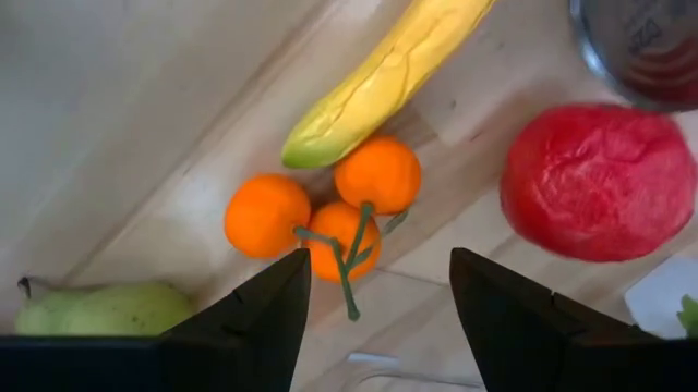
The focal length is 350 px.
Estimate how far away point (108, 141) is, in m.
0.165
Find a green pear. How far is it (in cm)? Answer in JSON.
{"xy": [98, 310], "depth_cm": 17.2}
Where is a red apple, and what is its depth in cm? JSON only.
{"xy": [600, 179], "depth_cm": 14.4}
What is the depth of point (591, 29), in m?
0.162
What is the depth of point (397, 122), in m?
0.184
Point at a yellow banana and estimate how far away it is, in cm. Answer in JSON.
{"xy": [381, 75], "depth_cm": 14.0}
